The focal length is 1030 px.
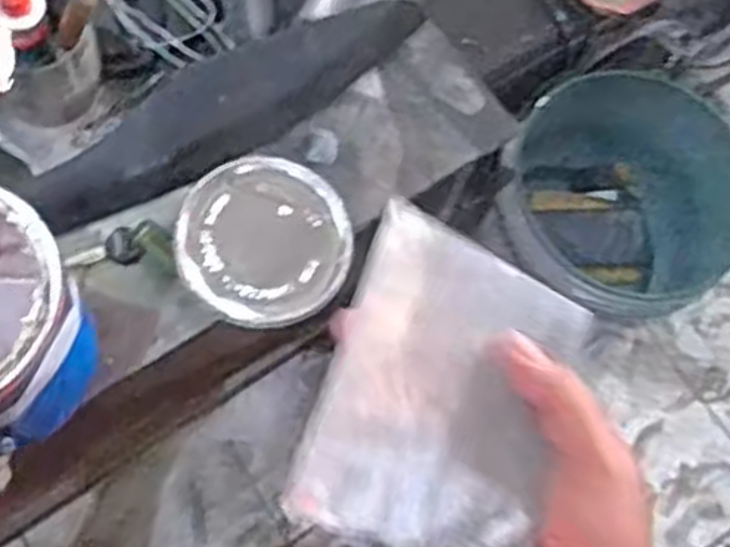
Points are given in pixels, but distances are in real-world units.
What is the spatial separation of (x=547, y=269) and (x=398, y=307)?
0.987 meters

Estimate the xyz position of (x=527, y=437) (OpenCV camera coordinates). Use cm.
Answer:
(6.9, 7.0, 47.5)

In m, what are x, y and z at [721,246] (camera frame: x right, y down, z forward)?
(0.475, -0.042, 1.467)

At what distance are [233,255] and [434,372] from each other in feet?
1.581

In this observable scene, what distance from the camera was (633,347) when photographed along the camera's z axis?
5.716ft

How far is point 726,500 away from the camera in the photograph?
1687 mm

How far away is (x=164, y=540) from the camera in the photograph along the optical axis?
4.844 ft

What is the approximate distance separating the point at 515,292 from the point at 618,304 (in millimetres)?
962

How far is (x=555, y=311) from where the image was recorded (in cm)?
47.8

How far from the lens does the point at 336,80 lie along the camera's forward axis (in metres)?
0.978

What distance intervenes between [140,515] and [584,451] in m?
1.138

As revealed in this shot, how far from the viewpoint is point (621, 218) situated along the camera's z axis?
1685 mm

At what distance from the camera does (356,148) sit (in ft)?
3.210

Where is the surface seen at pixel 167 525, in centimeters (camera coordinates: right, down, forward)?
(-28.3, 35.2, 147.9)

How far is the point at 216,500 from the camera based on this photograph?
4.886ft

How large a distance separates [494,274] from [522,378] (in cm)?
5.0

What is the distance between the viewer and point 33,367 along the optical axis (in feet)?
2.314

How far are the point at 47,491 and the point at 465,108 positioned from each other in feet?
2.491
